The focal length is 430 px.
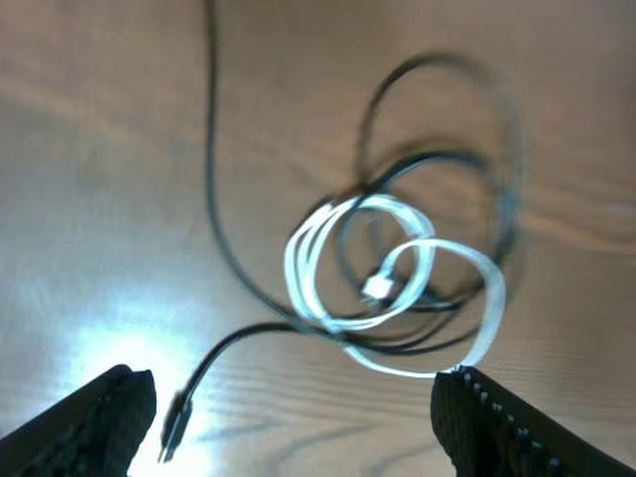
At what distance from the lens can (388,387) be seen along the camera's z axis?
355mm

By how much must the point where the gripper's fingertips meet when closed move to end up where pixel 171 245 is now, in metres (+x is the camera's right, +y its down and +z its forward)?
(-0.089, -0.029, 0.178)

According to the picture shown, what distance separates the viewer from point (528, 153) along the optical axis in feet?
1.16

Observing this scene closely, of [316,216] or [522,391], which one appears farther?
[522,391]

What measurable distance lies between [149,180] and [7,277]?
3.97 inches

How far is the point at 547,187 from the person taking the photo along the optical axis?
1.210ft

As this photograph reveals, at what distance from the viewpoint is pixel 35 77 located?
0.23 meters

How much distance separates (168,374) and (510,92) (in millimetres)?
327

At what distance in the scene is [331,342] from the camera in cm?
32.8

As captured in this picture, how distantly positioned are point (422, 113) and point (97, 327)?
26.6cm

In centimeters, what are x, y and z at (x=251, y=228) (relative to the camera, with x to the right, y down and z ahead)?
(-4.5, -0.7, 28.9)

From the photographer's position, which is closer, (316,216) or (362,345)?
(316,216)

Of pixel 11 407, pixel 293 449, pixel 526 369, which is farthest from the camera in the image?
pixel 526 369

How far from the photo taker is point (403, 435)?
1.218ft

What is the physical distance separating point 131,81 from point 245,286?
14.8cm

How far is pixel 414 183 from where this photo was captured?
324 mm

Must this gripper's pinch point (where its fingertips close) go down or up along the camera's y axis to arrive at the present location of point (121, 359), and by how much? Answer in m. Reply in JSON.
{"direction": "down", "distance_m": 0.046}

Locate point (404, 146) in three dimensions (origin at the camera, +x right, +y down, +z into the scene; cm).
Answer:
(6.2, -6.7, 31.5)

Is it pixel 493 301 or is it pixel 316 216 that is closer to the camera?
pixel 316 216

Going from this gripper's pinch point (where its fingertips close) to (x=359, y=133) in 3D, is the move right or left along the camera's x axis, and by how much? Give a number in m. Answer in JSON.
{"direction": "right", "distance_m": 0.034}

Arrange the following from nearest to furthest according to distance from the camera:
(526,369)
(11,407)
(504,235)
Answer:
(11,407) → (504,235) → (526,369)

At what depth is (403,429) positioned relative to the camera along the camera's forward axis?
37.0 cm

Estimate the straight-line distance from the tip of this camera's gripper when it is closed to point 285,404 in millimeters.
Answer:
249

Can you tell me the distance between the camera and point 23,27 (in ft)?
0.73

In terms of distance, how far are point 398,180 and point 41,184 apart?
0.23m

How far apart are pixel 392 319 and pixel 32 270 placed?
253mm

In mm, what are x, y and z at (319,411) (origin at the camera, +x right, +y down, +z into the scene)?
(1, 136, 338)
